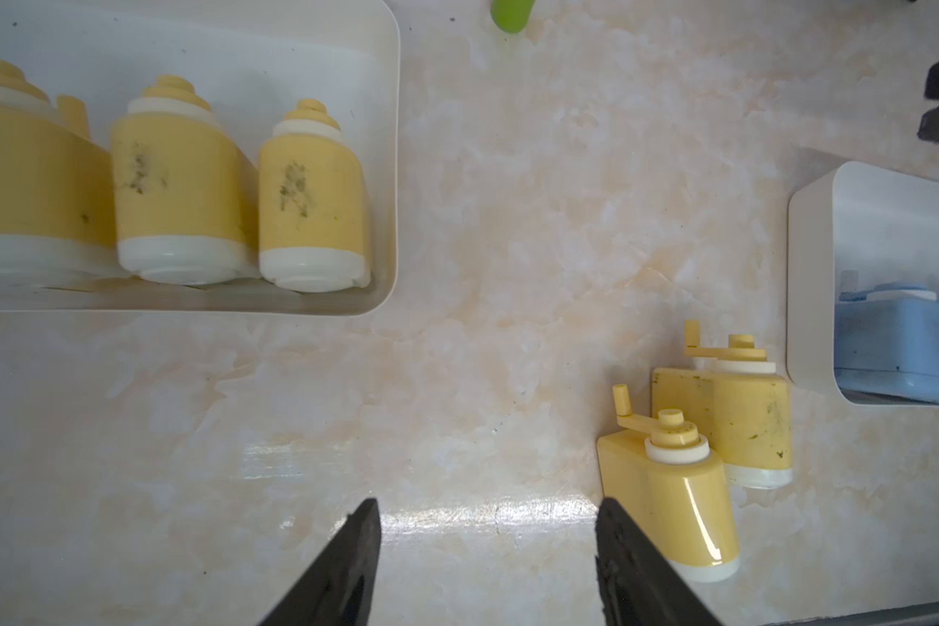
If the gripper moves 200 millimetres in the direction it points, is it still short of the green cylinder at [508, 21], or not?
yes

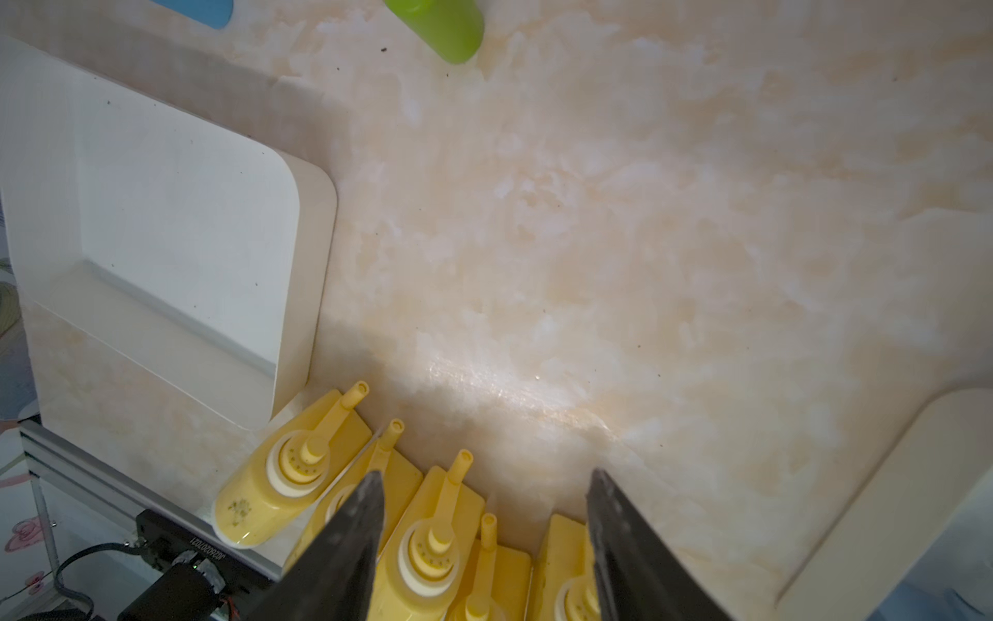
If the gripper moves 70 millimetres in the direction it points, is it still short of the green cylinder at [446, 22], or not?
yes

